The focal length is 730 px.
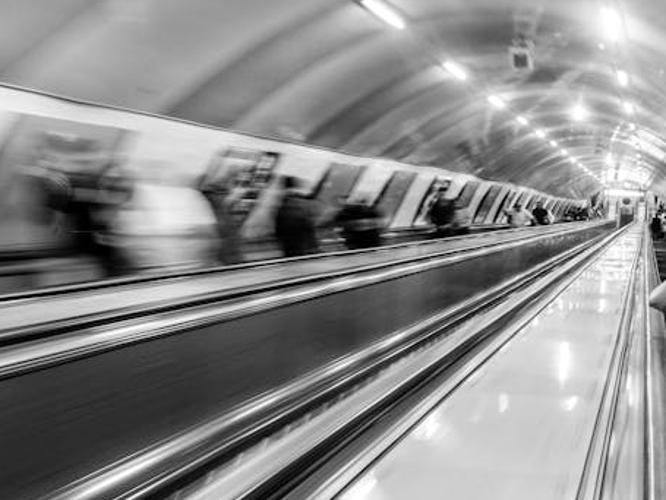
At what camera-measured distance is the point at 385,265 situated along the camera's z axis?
7.41m

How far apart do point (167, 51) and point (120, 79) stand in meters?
0.71

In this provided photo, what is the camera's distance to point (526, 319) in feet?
24.3

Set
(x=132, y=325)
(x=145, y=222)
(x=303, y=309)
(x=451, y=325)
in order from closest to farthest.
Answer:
(x=132, y=325)
(x=303, y=309)
(x=451, y=325)
(x=145, y=222)

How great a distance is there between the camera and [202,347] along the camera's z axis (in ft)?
14.0

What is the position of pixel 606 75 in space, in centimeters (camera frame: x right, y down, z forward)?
(575, -368, 1487)

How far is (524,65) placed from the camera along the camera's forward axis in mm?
13214

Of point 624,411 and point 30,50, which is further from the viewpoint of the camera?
point 30,50

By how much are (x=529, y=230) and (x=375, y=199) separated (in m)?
4.35

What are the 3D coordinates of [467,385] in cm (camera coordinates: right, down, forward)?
(85, 85, 457)

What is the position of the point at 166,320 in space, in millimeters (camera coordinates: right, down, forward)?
(-872, 372, 4003)

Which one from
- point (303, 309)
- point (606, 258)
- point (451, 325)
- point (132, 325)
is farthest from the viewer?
point (606, 258)

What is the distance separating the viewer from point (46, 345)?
3.20m

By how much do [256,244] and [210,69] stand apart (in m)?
5.19

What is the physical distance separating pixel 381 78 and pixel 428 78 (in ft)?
4.93

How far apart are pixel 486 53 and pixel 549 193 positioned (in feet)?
116

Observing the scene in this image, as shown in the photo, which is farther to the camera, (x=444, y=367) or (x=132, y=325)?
(x=444, y=367)

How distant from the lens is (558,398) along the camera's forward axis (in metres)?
4.24

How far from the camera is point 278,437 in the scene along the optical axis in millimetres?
4226

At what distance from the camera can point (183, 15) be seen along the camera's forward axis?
9.17 metres

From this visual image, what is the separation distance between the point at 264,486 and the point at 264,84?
31.7 ft

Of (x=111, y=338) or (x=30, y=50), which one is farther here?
(x=30, y=50)

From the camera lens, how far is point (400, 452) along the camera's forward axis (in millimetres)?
3368
